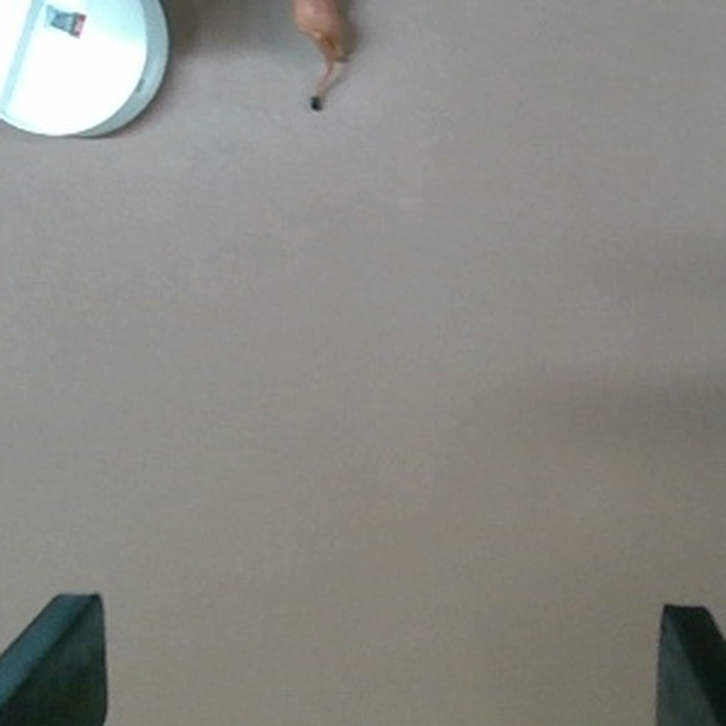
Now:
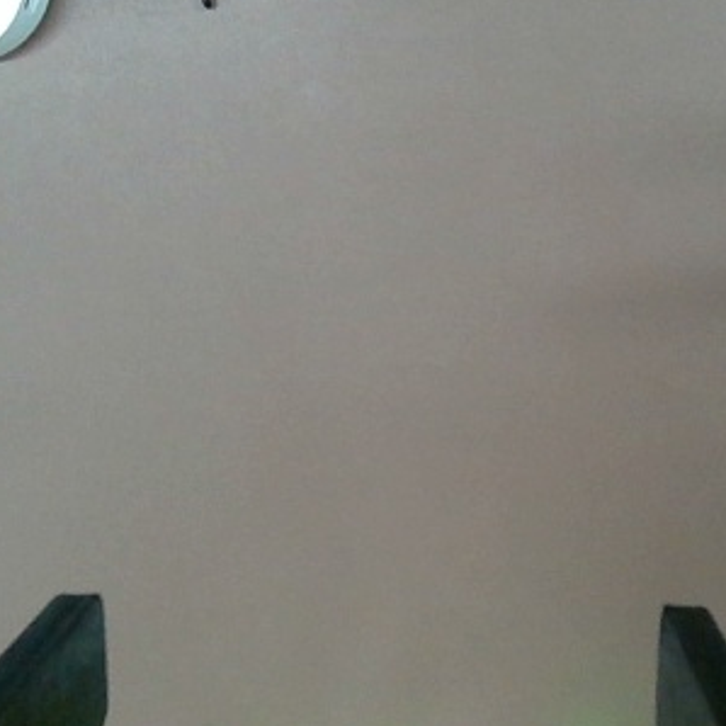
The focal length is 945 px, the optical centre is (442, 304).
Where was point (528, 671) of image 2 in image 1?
out of view
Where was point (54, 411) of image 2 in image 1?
[99, 492]
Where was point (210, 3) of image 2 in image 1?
[317, 106]
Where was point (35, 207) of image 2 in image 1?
[113, 284]
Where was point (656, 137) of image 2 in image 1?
out of view
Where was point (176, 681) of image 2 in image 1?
out of view
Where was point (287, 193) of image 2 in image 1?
[368, 298]
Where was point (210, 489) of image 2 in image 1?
[247, 590]
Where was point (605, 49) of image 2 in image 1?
[702, 192]
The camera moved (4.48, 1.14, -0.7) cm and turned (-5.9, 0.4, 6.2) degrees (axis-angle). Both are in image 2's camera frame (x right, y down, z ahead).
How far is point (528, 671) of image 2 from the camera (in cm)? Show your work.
Match in image 1: out of view, so can't triangulate
Depth by eye ~ 68.8 cm
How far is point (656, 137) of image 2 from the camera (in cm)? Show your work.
Match in image 1: out of view, so can't triangulate
Depth by eye ~ 58.6 cm
